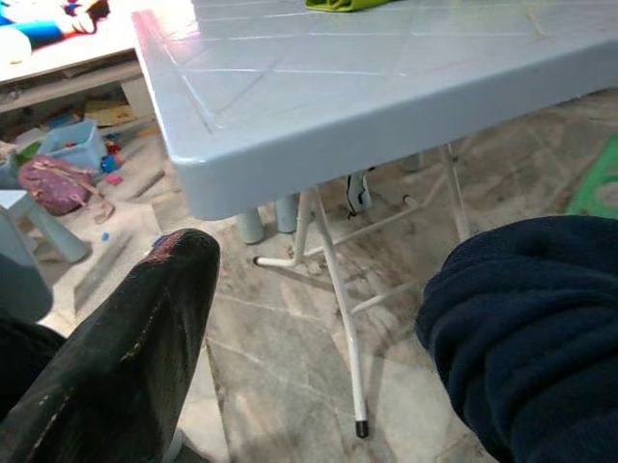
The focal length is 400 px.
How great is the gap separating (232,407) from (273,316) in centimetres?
24.8

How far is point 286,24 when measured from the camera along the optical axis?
43.7 centimetres

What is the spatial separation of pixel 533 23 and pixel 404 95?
16.8cm

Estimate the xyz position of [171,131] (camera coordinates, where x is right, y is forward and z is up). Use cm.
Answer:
(-8.9, 24.5, 6.1)

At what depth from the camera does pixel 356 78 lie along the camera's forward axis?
0.27 m

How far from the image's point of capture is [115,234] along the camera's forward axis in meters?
1.43

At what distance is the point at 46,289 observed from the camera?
513mm

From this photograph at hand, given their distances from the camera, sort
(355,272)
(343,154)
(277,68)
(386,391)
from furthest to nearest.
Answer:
(355,272)
(386,391)
(277,68)
(343,154)

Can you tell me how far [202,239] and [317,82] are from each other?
8.41 inches

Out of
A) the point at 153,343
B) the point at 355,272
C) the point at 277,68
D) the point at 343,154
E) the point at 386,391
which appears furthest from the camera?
the point at 355,272

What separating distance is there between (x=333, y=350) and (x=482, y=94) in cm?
78.9

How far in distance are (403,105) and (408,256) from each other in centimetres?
92.5

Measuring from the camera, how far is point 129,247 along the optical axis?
4.465ft

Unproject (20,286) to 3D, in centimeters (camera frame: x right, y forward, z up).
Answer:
(-36.2, 48.2, -7.1)

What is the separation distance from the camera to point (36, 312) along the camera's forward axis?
501 mm

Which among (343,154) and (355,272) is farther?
(355,272)

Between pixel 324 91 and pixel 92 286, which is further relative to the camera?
pixel 92 286

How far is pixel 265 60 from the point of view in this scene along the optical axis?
13.37 inches

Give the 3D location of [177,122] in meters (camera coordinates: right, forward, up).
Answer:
(-0.088, 0.254, 0.070)

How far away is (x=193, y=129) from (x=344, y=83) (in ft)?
0.35

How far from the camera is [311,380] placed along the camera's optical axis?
2.947ft

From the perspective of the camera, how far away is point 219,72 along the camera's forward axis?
324 mm

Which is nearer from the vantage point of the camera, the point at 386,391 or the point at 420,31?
the point at 420,31
